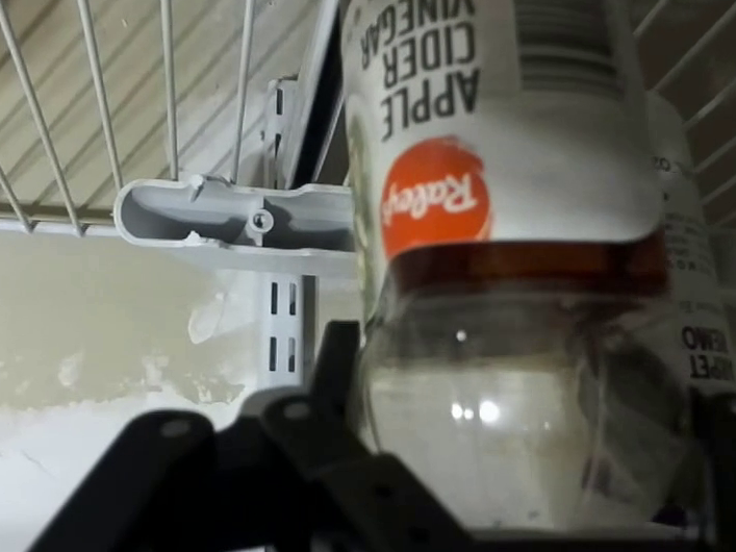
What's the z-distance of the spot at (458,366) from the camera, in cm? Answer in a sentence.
In camera coordinates, the spot at (458,366) has a depth of 12.5 cm.
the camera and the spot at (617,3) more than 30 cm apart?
no
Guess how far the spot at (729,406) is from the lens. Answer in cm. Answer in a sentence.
From the lens, the spot at (729,406) is about 12.5 cm away.
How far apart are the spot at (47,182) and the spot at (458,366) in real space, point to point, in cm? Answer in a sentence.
Between the spot at (47,182) and the spot at (458,366), the distance is 37.0 cm.
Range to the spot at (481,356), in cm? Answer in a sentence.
The estimated depth of the spot at (481,356) from the camera is 12.4 cm.
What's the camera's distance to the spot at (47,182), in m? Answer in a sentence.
The z-distance from the camera to the spot at (47,182) is 0.430 m.
